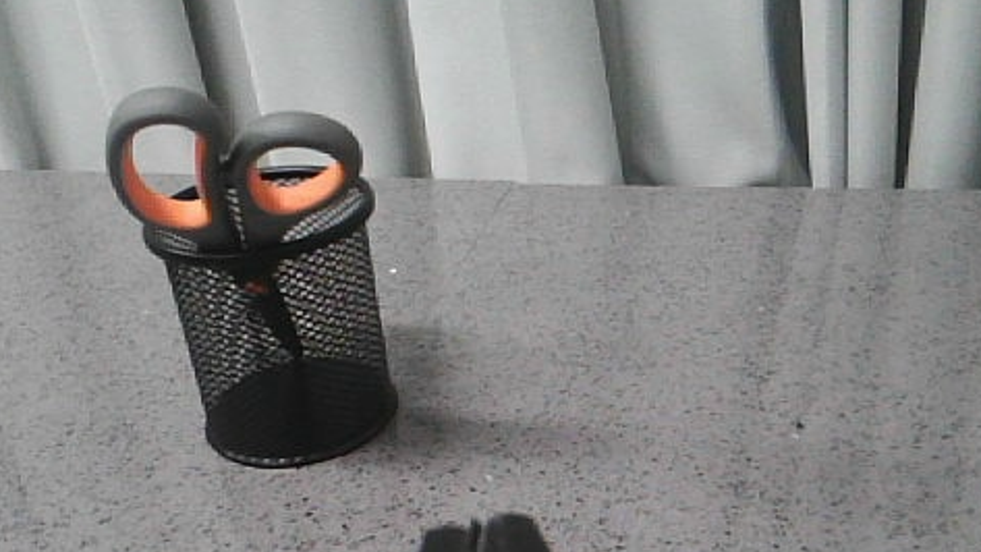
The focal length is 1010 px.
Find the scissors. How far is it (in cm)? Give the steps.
Pixel: (239, 208)
Edges: (106, 155), (335, 199)
Apparent span = √((335 - 106)² + (199 - 155)²) = 233 px
Real span ≈ 7.1 cm
Distance = focal length · real span / apparent span = 1010 · 7.1 / 233 = 30.8 cm
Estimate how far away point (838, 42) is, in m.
0.598
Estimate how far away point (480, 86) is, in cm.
65.3
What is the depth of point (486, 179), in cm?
68.4
